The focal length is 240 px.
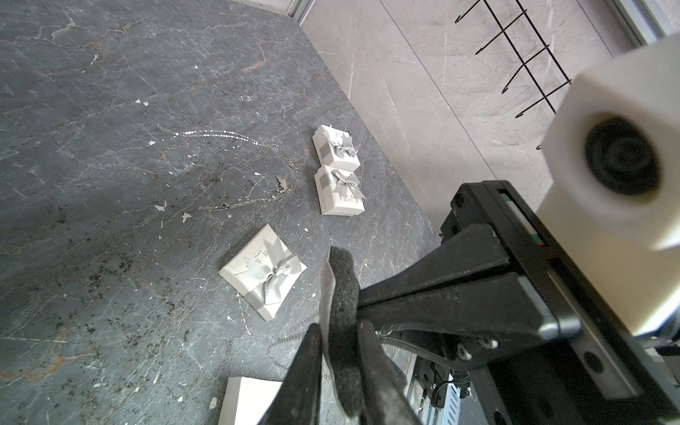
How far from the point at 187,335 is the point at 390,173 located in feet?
1.707

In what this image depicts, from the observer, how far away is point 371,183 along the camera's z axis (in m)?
0.541

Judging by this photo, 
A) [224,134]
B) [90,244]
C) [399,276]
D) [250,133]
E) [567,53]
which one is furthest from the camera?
[567,53]

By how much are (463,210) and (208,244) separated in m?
0.255

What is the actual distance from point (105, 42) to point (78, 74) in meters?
0.063

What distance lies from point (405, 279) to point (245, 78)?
1.428ft

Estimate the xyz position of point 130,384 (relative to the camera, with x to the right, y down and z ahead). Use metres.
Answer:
(-0.162, 0.132, 0.184)

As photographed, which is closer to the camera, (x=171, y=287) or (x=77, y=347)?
(x=77, y=347)

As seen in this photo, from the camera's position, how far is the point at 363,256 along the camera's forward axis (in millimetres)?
421

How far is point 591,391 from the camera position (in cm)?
8.4

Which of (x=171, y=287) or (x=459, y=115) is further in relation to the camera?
(x=459, y=115)

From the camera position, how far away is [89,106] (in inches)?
9.60

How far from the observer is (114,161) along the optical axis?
23.8 cm

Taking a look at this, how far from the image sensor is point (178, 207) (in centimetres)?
25.9

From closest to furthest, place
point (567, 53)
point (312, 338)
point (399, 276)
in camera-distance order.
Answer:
point (312, 338), point (399, 276), point (567, 53)

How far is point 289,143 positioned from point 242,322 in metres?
0.273

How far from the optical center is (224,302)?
0.818 feet

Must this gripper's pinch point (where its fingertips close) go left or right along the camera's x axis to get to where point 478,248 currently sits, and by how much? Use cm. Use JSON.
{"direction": "right", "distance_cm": 6.0}

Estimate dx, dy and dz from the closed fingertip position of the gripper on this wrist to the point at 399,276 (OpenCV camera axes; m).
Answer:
(0.028, -0.018, 0.015)

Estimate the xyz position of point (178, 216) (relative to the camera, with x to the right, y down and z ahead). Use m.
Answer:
(-0.173, 0.014, 0.256)

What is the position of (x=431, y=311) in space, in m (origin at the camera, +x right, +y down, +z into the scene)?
(0.037, 0.041, 0.095)

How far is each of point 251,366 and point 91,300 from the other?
146mm

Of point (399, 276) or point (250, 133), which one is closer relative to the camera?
point (399, 276)

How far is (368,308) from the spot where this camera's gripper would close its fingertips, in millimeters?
17

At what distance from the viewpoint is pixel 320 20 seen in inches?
26.58

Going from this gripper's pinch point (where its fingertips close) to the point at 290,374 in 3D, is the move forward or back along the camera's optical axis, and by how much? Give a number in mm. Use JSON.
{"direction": "back", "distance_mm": 28}

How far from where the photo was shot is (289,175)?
387 mm
